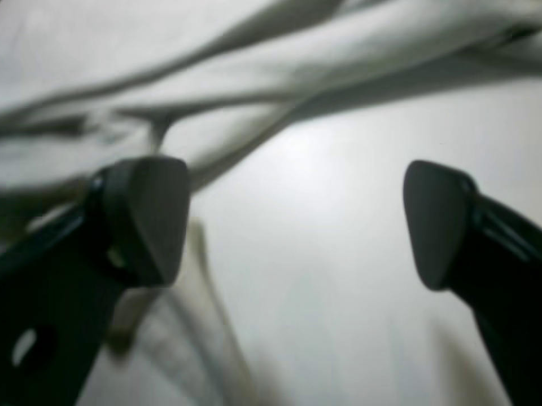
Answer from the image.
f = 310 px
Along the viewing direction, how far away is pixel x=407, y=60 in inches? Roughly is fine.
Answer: 8 in
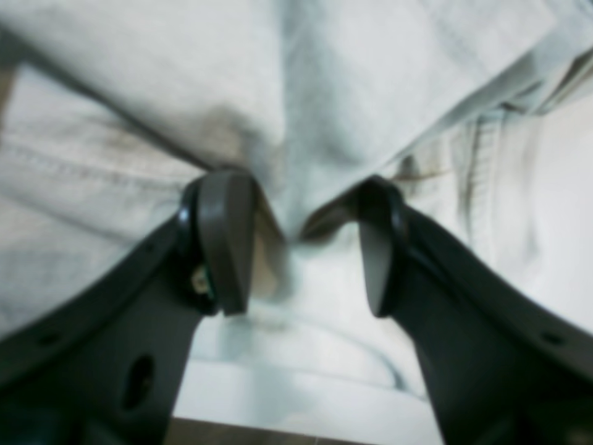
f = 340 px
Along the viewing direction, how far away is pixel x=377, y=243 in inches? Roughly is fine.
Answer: 4 in
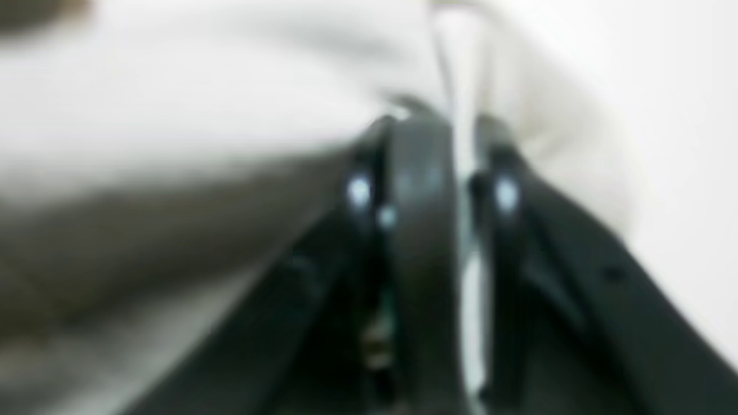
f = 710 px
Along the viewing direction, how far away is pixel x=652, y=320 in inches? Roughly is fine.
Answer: 3 in
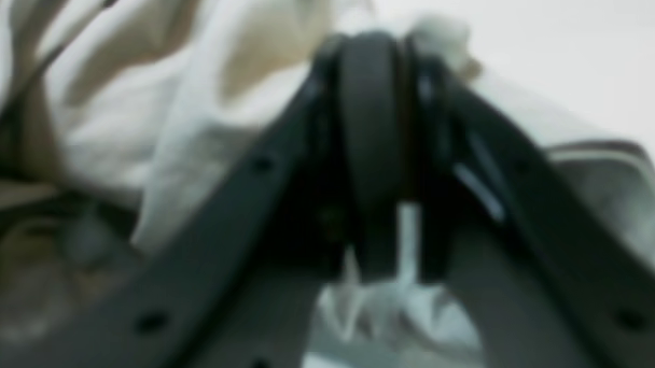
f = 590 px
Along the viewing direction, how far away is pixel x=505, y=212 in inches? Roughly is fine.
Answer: 3 in
